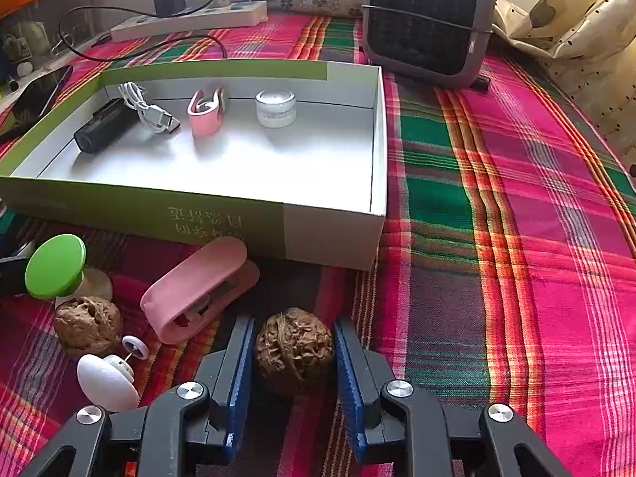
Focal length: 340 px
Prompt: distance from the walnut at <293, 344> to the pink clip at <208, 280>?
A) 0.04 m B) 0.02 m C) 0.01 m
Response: A) 0.04 m

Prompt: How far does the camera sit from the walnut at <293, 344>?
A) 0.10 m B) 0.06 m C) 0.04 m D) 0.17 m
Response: A) 0.10 m

